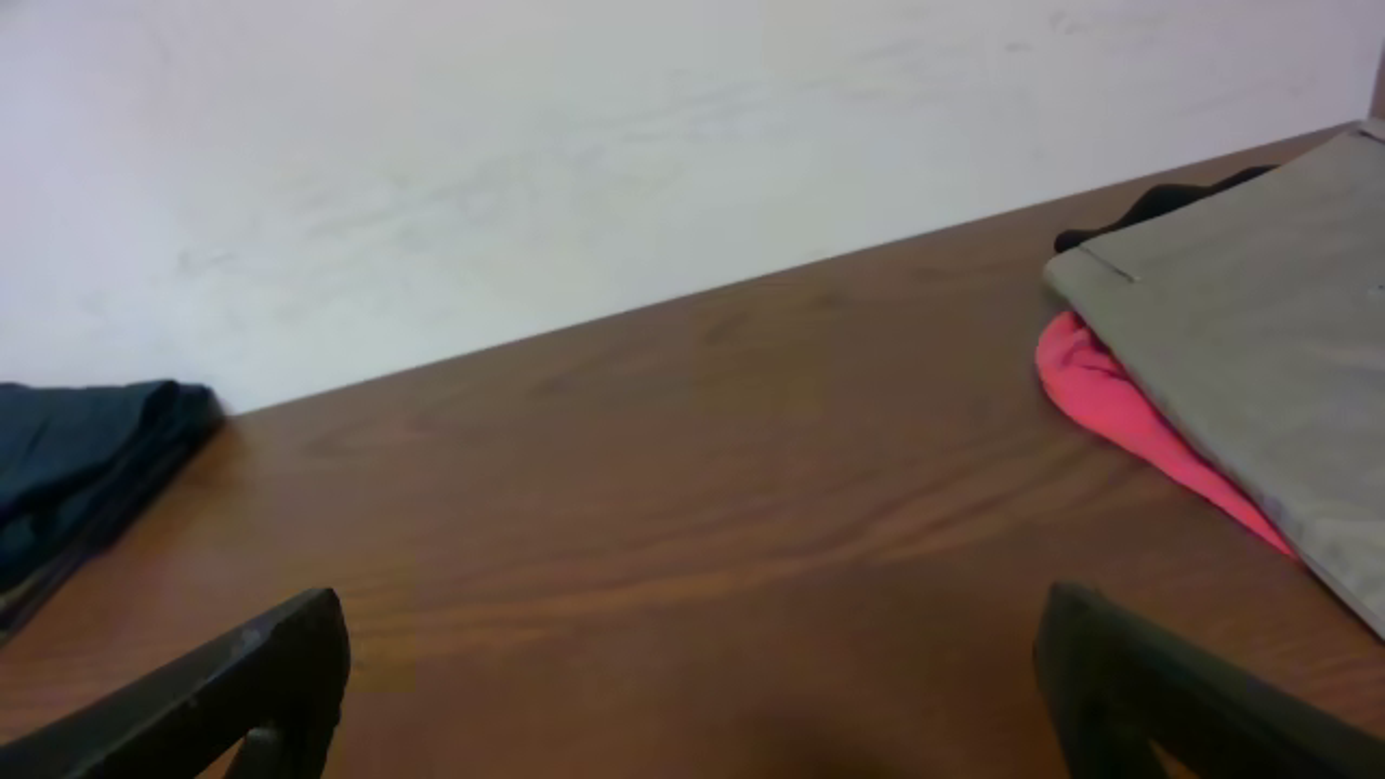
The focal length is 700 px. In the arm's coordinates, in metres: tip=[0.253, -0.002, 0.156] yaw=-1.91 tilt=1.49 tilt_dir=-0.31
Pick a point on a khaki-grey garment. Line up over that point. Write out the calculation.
Khaki-grey garment: at (1228, 293)
Going straight down, the gripper lands: below the picture
Offset right in the picture ≈ 0.253 m
Offset up in the picture ≈ 0.279 m
Picture right, in the arm's axes = (cos(yaw), sin(yaw)) = (cos(-1.91), sin(-1.91)) = (-0.333, -0.943)
Picture up, in the arm's axes = (-sin(yaw), cos(yaw)) = (0.943, -0.333)
Move = offset right × picture right + offset up × picture up = 0.253 × (-0.333, -0.943) + 0.279 × (0.943, -0.333) = (0.179, -0.331) m
Goal = tip + move = (0.253, -0.002) + (0.179, -0.331) = (0.432, -0.333) m
Distance to move = √(0.179² + (-0.331)²) = 0.376 m
Lined up already (within 0.02 m)? 0.376 ≥ 0.02, so no
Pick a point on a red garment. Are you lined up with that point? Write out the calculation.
Red garment: at (1089, 386)
Going straight down, the gripper lands: below the picture
Offset right in the picture ≈ 0.169 m
Offset up in the picture ≈ 0.249 m
Picture right, in the arm's axes = (cos(yaw), sin(yaw)) = (cos(-1.91), sin(-1.91)) = (-0.333, -0.943)
Picture up, in the arm's axes = (-sin(yaw), cos(yaw)) = (0.943, -0.333)
Move = offset right × picture right + offset up × picture up = 0.169 × (-0.333, -0.943) + 0.249 × (0.943, -0.333) = (0.179, -0.242) m
Goal = tip + move = (0.253, -0.002) + (0.179, -0.242) = (0.432, -0.244) m
Distance to move = √(0.179² + (-0.242)²) = 0.301 m
Lined up (within 0.02 m)? 0.301 ≥ 0.02, so no
